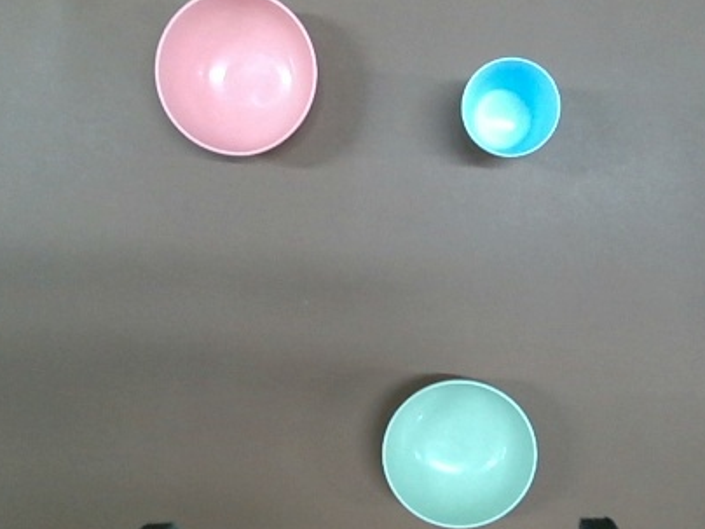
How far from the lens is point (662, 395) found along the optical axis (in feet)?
1.952

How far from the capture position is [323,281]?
630 mm

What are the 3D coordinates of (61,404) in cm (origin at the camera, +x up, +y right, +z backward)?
(-13.5, -27.8, -67.7)

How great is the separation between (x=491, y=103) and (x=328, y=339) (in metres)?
0.259

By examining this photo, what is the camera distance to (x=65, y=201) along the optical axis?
65.7 cm

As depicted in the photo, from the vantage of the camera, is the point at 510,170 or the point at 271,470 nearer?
the point at 510,170

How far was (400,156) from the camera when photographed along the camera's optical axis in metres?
0.609

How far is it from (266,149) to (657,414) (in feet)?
1.401

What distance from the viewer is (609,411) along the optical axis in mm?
603

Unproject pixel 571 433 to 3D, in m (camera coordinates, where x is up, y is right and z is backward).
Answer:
(-0.159, 0.205, -0.611)

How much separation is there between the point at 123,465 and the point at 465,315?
36.2 cm

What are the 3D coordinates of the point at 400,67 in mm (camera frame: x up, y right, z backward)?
(175, 43, -602)

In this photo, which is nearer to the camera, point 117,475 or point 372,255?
point 372,255

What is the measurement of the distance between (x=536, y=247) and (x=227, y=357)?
305mm

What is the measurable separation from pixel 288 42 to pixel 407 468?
394 mm

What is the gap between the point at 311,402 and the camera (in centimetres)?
64.3

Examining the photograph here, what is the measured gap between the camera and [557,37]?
1.901 feet

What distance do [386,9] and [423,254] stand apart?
21.8cm

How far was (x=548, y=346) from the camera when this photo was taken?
606mm

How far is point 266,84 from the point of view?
61.3cm

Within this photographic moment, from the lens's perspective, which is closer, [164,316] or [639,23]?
[639,23]
